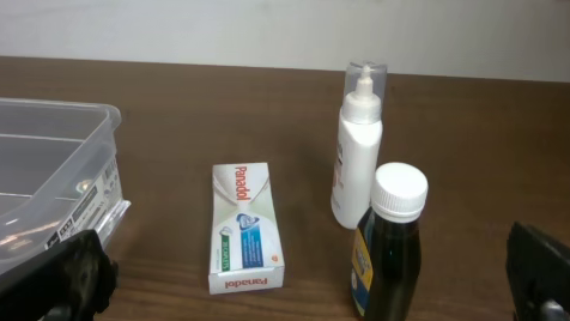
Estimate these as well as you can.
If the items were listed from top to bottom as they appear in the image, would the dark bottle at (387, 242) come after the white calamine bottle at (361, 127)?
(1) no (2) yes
(2)
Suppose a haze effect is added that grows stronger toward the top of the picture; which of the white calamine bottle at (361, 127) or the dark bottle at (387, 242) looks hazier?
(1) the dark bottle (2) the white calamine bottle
(2)
